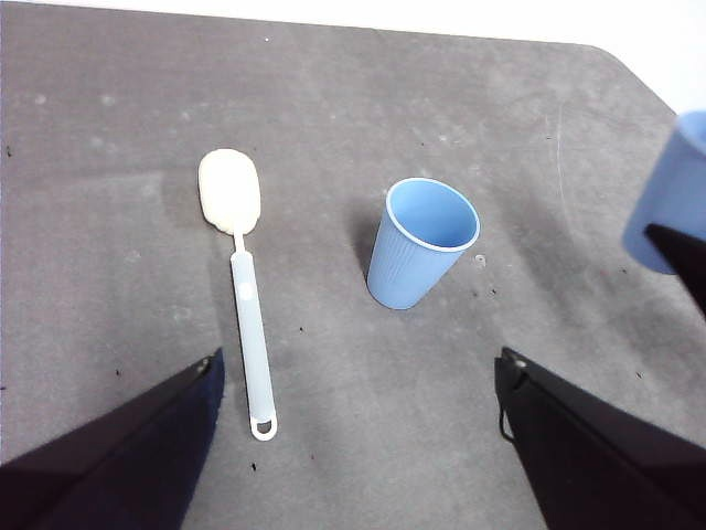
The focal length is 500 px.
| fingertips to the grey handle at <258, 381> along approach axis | 9 in |
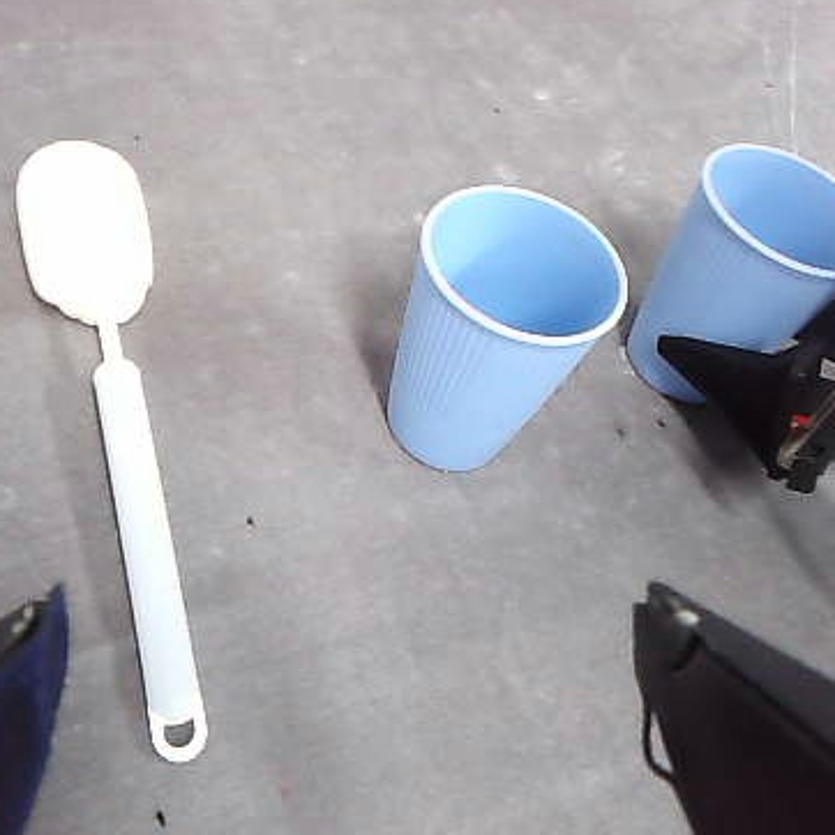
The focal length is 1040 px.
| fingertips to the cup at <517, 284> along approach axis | 13 in |
